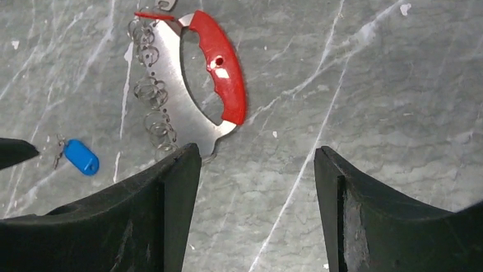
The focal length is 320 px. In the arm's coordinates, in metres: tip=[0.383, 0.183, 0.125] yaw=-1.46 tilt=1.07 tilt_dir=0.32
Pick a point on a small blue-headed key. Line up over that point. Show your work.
Small blue-headed key: at (74, 149)
Spot straight below the gripper: (316, 154)
Gap right in the image ≈ -0.250 m
Gap up in the image ≈ 0.005 m
Image right, in the arm's axes = (cos(yaw), sin(yaw)) = (cos(-1.46), sin(-1.46)) = (0.111, -0.994)
Image up, in the arm's axes = (-sin(yaw), cos(yaw)) = (0.994, 0.111)
Move = gap right · image right + gap up · image up = -0.250 · (0.111, -0.994) + 0.005 · (0.994, 0.111) = (-0.023, 0.249) m
Goal = tip + move = (0.383, 0.183) + (-0.023, 0.249) = (0.360, 0.432) m
Length of the move = √((-0.023)² + 0.249²) = 0.250 m
Lined up before the move (within 0.02 m)? 0.250 ≥ 0.02, so no
